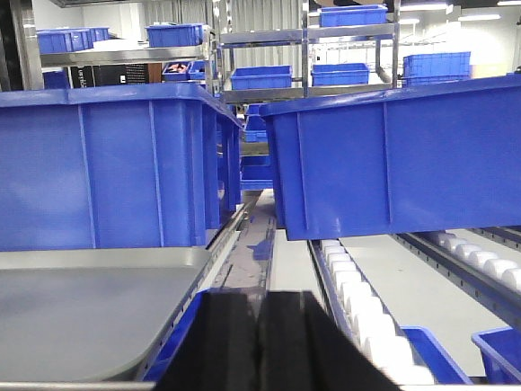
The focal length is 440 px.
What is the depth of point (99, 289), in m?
0.358
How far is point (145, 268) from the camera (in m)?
0.410
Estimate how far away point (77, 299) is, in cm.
34.0
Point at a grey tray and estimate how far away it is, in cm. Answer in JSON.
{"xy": [55, 315], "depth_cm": 31.5}
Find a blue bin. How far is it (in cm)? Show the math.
Pixel: (375, 162)
Endpoints: (399, 89), (410, 231)
Size in the image = sqrt((410 - 399)^2 + (231 - 89)^2) = 142 px
Real size: about 16.9 cm
Depth = focal length * real size / size in the image = 440 * 16.9 / 142 = 52.4 cm
